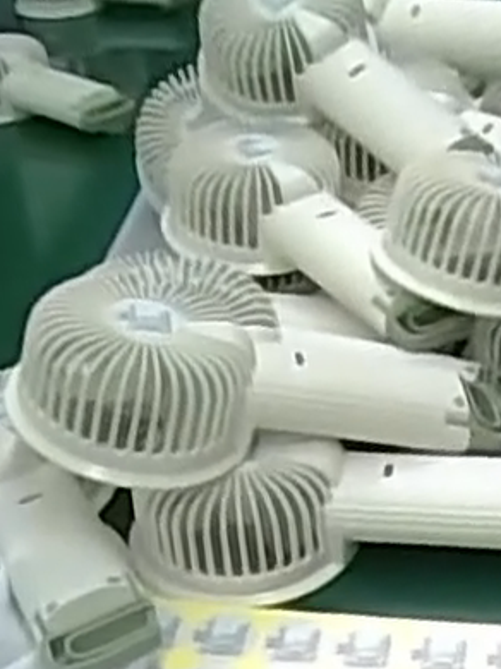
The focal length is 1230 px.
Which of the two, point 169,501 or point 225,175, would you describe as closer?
point 169,501

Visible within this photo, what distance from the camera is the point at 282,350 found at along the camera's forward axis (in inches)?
18.51

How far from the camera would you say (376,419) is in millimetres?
455

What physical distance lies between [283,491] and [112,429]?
6.7 centimetres

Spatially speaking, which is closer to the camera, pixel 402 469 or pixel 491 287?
pixel 402 469

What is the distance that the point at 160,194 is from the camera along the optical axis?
0.717 meters

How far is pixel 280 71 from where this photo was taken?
0.611m

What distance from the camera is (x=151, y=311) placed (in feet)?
1.465

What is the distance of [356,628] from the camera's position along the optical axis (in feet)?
1.377

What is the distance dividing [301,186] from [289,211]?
18 mm

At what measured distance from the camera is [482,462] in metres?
0.453

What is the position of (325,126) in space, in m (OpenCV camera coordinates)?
(0.037, -0.099, 0.617)

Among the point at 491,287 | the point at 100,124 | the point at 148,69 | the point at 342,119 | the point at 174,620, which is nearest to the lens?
the point at 174,620

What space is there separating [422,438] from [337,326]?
0.294 ft

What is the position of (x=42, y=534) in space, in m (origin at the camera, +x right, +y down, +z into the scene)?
(-0.076, 0.072, 0.443)

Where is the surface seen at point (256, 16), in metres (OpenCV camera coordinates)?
(0.003, -0.149, 0.614)

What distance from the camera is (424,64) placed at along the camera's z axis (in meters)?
0.647

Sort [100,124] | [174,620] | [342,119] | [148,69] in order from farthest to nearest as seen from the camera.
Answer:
[148,69] > [100,124] > [342,119] > [174,620]

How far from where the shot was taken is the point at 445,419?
17.96 inches

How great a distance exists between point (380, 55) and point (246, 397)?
0.235m

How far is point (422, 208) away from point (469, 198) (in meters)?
0.020

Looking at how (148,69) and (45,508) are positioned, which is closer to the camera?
(45,508)

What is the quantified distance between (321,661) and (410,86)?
1.028 feet
